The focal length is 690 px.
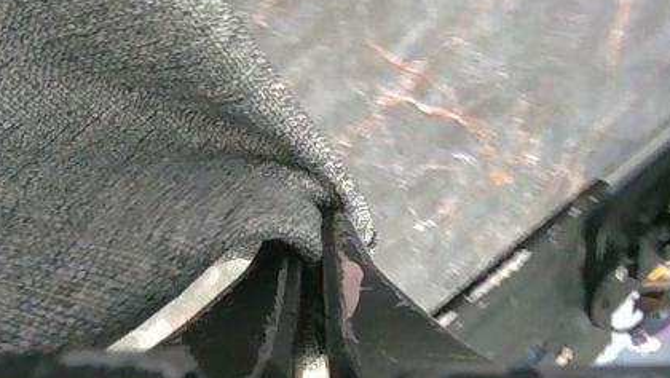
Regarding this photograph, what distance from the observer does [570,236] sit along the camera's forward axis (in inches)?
13.80

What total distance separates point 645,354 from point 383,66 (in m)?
0.350

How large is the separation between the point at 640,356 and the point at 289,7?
386 mm

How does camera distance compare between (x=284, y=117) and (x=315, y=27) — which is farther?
(x=315, y=27)

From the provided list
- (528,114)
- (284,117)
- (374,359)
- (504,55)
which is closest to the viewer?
(374,359)

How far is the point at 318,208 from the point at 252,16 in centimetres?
6.7

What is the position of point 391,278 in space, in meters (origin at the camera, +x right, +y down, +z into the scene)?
(0.021, 0.032, 0.256)

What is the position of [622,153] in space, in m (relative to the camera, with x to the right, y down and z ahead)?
(0.156, -0.019, 0.375)

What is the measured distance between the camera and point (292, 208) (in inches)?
5.29

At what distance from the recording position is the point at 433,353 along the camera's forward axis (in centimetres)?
7.8

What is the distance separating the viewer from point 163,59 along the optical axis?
0.129 metres

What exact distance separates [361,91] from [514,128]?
0.319ft

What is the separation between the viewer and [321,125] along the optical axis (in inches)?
8.23

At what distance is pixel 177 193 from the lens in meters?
0.144

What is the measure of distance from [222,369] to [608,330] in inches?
15.28

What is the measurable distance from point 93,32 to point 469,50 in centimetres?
15.9

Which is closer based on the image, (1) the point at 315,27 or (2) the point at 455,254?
(1) the point at 315,27

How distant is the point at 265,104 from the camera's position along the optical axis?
132mm

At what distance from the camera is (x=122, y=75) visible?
0.133 metres

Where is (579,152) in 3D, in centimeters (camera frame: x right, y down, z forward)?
(11.9, -1.8, 33.7)

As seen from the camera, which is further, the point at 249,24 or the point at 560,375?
the point at 249,24

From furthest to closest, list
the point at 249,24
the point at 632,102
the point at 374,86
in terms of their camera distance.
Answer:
the point at 632,102 → the point at 374,86 → the point at 249,24

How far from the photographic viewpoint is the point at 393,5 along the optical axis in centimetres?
21.7
